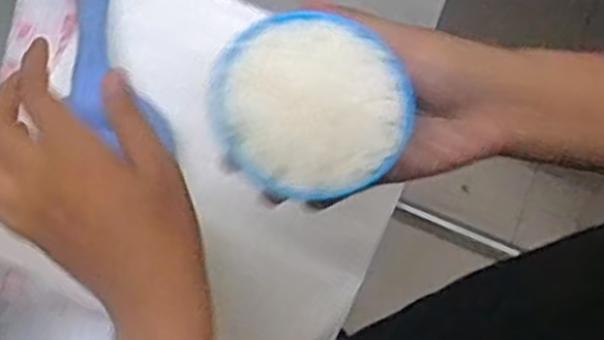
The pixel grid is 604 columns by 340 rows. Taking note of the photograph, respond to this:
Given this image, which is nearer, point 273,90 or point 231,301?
point 273,90

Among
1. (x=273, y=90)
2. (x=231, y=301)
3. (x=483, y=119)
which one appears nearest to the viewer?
(x=273, y=90)

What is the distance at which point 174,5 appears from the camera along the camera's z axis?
1.893ft

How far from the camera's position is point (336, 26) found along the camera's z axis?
36.2cm

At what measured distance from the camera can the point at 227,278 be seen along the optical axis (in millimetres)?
510

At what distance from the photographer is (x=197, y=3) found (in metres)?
0.578

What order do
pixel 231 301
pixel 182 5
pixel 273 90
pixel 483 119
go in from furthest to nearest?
pixel 182 5, pixel 231 301, pixel 483 119, pixel 273 90

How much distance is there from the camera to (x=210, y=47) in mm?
565

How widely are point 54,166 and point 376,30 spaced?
165 mm

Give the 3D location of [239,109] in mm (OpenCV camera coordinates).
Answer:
(-30, -28, 346)

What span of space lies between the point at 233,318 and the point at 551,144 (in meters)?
0.229

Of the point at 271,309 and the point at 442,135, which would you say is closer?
the point at 442,135

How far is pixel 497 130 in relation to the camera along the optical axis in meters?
0.392

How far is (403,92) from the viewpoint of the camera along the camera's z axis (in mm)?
358

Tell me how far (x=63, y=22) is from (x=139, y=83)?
0.261 ft

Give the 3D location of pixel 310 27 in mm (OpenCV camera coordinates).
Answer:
(2, -66, 359)

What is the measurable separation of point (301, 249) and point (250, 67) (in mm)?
208

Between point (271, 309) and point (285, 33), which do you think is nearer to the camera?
point (285, 33)

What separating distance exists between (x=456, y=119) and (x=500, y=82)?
26 millimetres

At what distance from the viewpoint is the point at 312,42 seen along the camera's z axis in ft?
1.170

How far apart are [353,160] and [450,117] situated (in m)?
0.065

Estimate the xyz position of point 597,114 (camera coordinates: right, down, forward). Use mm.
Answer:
(138, -25, 385)

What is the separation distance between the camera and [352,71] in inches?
14.02
